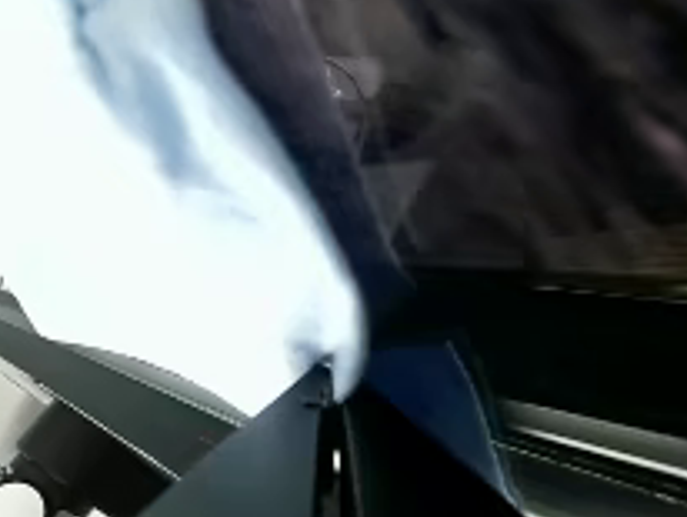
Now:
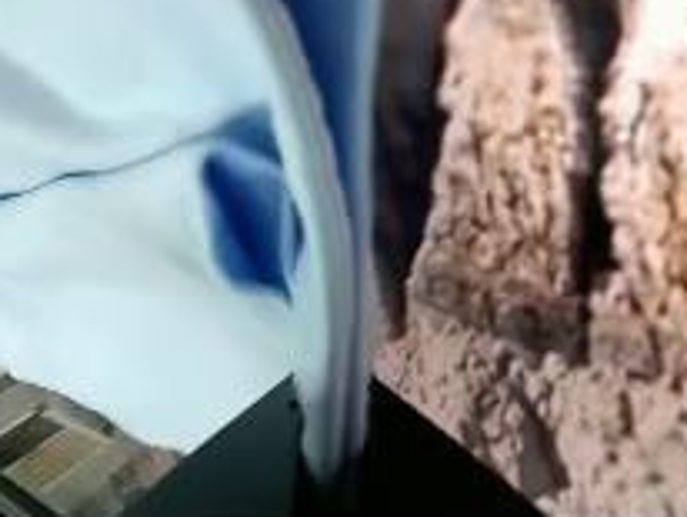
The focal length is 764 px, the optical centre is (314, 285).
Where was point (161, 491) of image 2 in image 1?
on the gripper
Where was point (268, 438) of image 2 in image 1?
on the gripper
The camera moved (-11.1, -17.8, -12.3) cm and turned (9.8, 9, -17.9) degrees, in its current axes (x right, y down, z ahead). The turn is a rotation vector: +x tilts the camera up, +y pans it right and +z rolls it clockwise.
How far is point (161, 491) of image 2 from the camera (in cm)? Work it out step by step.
Same point in image 1: it moves with the camera, so can't triangulate
Depth ≈ 10.8 cm
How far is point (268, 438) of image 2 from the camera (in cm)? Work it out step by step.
Same point in image 1: it moves with the camera, so can't triangulate
Depth ≈ 12.4 cm
